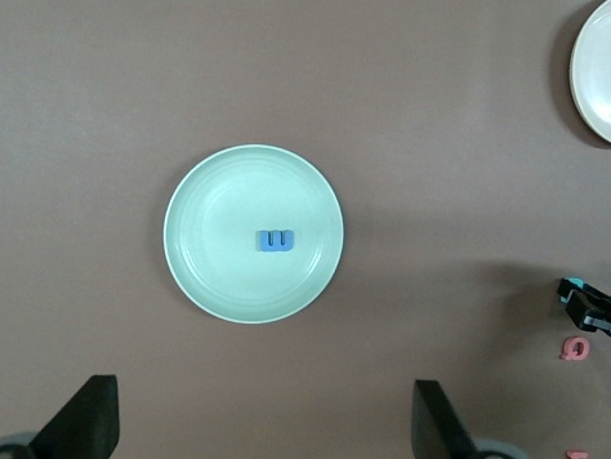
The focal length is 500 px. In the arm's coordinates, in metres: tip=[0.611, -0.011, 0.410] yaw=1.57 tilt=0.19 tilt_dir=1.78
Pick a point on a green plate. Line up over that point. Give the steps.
Green plate: at (253, 234)
Going straight down, the gripper lands at: (221, 254)
Gap right in the image: about 0.036 m
Gap up in the image: about 0.022 m
Image right, in the arm's axes = (cos(yaw), sin(yaw)) = (cos(1.57), sin(1.57)) = (0.001, 1.000)
Image up, in the arm's axes = (-sin(yaw), cos(yaw)) = (-1.000, 0.001)
Move = gap right * image right + gap up * image up = 0.036 * (0.001, 1.000) + 0.022 * (-1.000, 0.001) = (-0.022, 0.036) m
New position = tip + move = (0.611, -0.011) + (-0.022, 0.036) = (0.589, 0.025) m
Distance to move = sqrt((-0.022)^2 + 0.036^2) = 0.042 m
Lined up before moving (within 0.02 m)? 0.042 >= 0.02, so no
